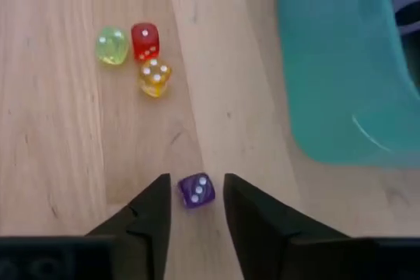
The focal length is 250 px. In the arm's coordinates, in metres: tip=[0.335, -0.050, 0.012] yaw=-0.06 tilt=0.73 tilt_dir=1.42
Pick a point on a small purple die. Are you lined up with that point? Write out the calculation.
Small purple die: at (196, 191)
Where the gripper would land if lowered vertically: (194, 187)
Gap right in the image ≈ 0.001 m
Gap up in the image ≈ -0.002 m
Image right, in the arm's axes = (cos(yaw), sin(yaw)) = (cos(-0.06), sin(-0.06)) = (0.998, -0.060)
Image up, in the arm's axes = (-sin(yaw), cos(yaw)) = (0.060, 0.998)
Move = gap right × image right + gap up × image up = 0.001 × (0.998, -0.060) + (-0.002) × (0.060, 0.998) = (0.001, -0.002) m
Target = tip + move = (0.335, -0.050) + (0.001, -0.002) = (0.336, -0.052) m
Distance to move = √(0.001² + (-0.002)²) = 0.002 m
Lined up (within 0.02 m)? 0.002 < 0.02, so yes
